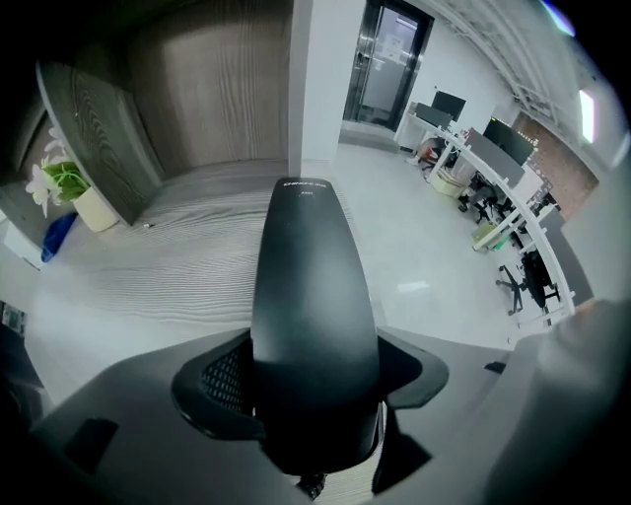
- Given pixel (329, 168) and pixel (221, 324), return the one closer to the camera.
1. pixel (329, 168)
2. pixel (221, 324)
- 2
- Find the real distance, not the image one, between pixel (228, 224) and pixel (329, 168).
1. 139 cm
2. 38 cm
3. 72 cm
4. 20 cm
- 4
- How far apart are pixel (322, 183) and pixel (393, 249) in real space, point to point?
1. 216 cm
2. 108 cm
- 2
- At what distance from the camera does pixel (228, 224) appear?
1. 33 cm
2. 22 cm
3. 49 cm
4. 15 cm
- 4
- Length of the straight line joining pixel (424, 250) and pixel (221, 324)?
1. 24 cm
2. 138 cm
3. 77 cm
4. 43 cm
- 2
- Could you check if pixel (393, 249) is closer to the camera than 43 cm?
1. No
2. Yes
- 1
